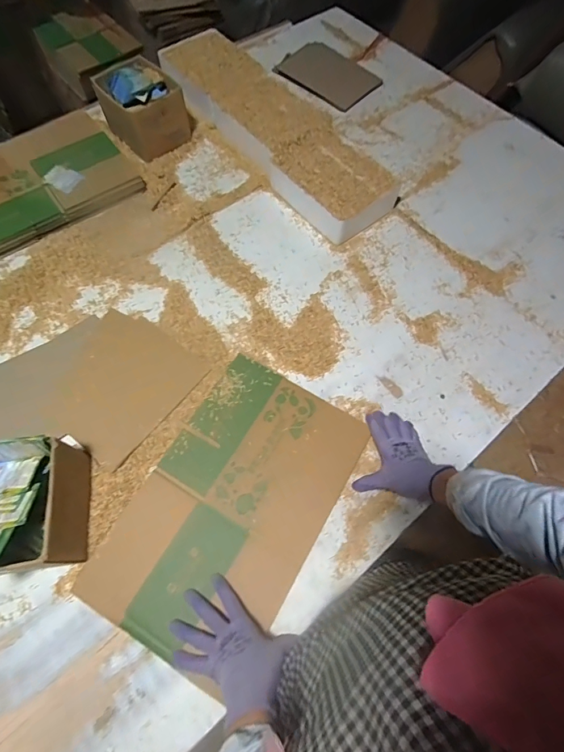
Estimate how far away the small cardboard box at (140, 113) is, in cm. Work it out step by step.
Edge pixels: (123, 61), (166, 153)
Actual size ~ 23.5 cm
Apparent size = sqrt((166 - 123)**2 + (153 - 61)**2) = 102 px
Focal length ~ 390 px
Depth = focal length * actual size / apparent size = 390 * 23.5 / 102 = 89.9 cm
